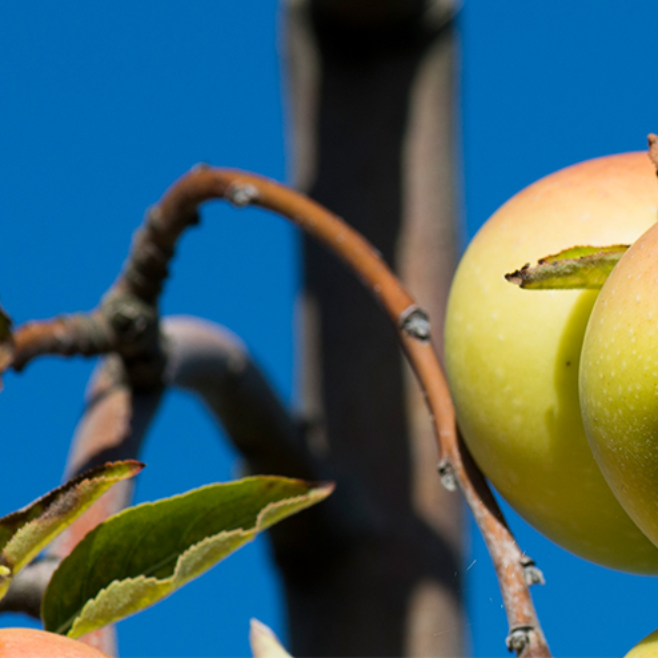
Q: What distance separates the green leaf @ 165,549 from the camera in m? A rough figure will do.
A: around 0.32 m
